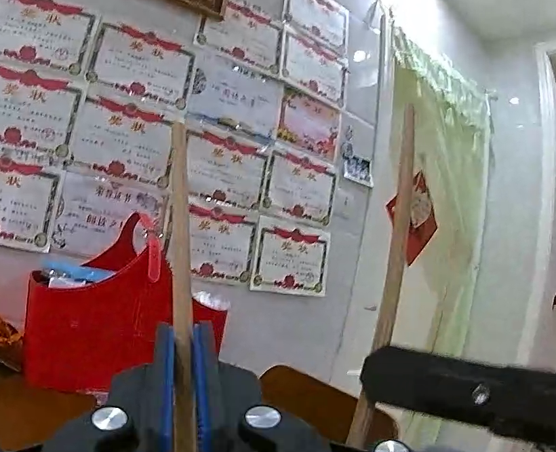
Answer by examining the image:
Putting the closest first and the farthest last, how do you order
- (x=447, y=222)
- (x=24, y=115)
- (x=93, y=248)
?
(x=24, y=115) → (x=93, y=248) → (x=447, y=222)

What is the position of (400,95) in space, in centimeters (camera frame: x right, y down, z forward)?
(49.0, -49.1, 151.2)

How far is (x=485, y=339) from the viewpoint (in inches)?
73.73

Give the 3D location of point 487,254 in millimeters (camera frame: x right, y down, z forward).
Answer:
(1105, 141, 1980)

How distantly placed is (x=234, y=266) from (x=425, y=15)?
1485 millimetres

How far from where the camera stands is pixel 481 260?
199.2 cm

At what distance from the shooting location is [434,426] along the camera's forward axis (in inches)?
76.52

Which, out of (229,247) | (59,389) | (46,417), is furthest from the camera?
(229,247)

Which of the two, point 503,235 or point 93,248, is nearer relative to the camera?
point 93,248

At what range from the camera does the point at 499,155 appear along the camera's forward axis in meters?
2.015

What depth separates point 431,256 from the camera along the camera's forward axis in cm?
187.5

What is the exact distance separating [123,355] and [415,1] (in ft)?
6.016

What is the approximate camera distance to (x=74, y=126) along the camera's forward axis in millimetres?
836

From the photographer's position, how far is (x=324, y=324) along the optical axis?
1.324m

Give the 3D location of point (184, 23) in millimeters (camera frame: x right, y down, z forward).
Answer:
(-222, -535, 988)

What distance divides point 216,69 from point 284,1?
0.377m

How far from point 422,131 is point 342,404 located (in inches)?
47.20

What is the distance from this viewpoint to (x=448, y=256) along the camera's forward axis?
6.456ft

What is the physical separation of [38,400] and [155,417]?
0.690 meters

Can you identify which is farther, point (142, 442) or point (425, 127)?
point (425, 127)

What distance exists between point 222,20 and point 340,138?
52.7 centimetres

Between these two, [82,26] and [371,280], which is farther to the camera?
[371,280]

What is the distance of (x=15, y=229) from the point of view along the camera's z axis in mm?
765
